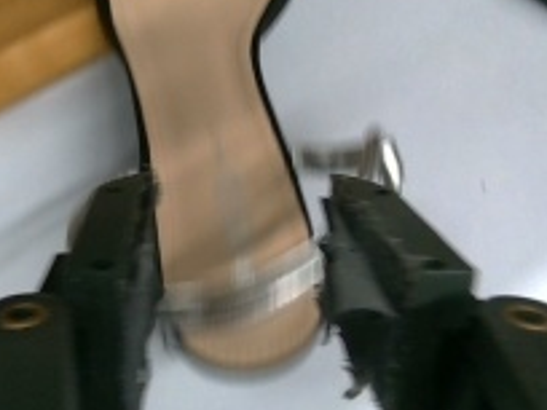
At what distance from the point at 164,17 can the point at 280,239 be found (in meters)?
0.09

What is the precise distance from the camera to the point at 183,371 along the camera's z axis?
0.22 m

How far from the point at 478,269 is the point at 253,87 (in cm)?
12.3

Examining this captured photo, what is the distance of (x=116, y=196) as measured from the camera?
0.10 metres

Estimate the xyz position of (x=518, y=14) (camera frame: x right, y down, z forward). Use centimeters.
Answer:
(11.4, -9.0, 29.0)

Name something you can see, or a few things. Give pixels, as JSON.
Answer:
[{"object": "silver ankle strap", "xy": [242, 288]}]

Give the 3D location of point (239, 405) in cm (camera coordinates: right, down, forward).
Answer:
(-1.3, 7.7, 22.3)

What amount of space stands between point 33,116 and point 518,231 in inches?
8.31

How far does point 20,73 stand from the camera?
22.3 cm

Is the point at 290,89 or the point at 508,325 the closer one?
the point at 508,325

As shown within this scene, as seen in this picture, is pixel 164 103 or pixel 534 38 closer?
pixel 164 103

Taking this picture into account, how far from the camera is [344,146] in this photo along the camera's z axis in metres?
0.26

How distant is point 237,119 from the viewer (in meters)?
0.21

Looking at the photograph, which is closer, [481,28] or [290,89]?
[290,89]

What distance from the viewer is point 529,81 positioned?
0.926 feet

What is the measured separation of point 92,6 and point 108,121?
1.95 inches

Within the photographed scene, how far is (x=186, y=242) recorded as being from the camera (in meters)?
0.20

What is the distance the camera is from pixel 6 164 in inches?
8.80
